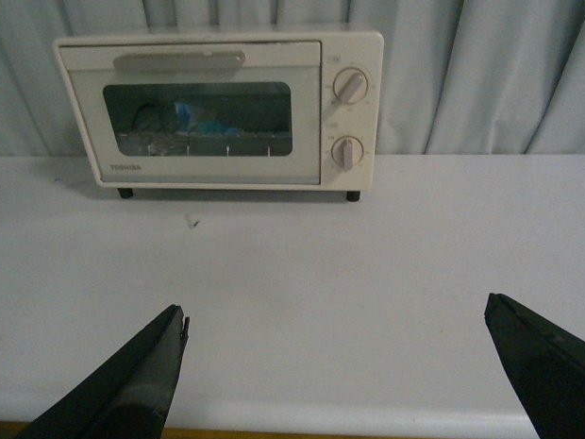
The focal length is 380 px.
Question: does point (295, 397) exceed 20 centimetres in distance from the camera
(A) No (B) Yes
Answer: (B)

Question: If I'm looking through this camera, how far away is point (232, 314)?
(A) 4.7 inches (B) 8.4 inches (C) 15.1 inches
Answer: (C)

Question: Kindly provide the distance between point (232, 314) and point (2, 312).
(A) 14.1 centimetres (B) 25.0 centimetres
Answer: (B)

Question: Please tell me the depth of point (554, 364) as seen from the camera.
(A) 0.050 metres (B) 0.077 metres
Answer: (B)

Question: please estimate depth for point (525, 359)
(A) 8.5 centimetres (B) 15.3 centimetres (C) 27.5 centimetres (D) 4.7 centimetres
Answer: (A)

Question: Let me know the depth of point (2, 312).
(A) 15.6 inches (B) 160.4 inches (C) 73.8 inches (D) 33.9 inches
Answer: (A)

